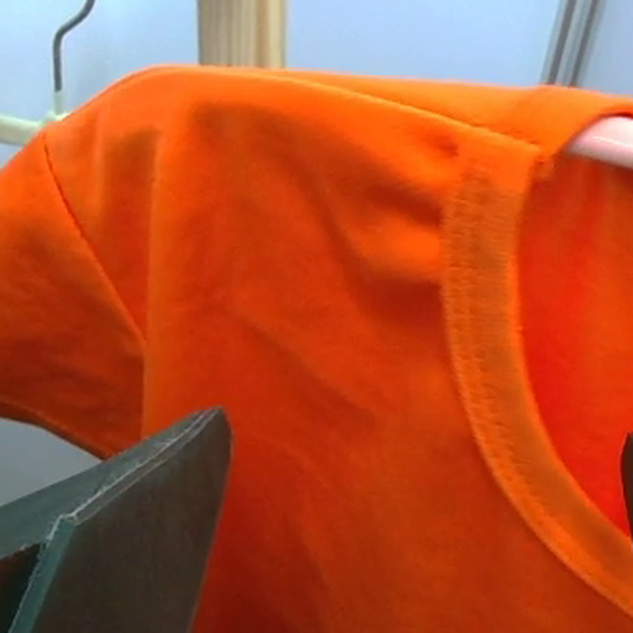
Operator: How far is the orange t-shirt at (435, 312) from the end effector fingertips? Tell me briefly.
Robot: My estimate: 2.6 cm.
